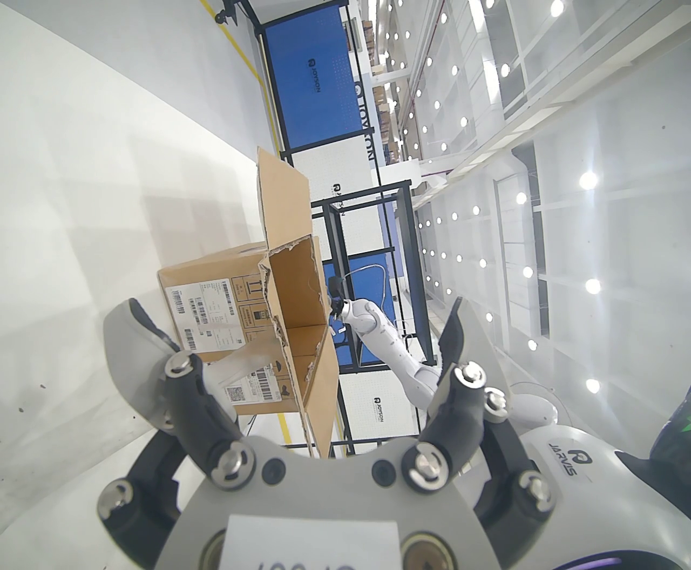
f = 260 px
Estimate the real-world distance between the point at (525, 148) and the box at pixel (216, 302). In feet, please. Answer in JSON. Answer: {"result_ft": 17.7}
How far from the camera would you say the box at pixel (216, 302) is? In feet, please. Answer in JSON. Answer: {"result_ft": 1.1}
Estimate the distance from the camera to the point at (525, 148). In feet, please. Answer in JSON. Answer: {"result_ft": 13.0}
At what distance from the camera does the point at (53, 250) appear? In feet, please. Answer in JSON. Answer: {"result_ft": 0.7}
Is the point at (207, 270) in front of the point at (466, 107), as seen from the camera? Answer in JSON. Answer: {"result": true}
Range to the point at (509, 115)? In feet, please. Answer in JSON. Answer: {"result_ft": 12.6}
